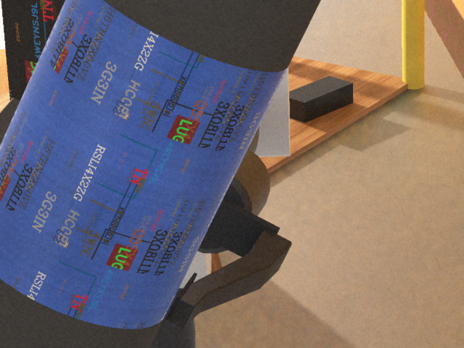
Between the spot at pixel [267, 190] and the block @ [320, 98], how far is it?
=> 0.68 metres
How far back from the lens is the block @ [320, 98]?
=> 1.63 metres
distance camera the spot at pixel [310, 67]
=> 1.74 metres
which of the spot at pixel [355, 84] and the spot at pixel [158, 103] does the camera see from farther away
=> the spot at pixel [355, 84]
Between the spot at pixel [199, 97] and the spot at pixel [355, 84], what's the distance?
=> 0.99 metres
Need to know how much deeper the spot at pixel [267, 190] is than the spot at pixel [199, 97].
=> 0.24 metres
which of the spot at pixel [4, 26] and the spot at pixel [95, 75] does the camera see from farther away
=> the spot at pixel [4, 26]
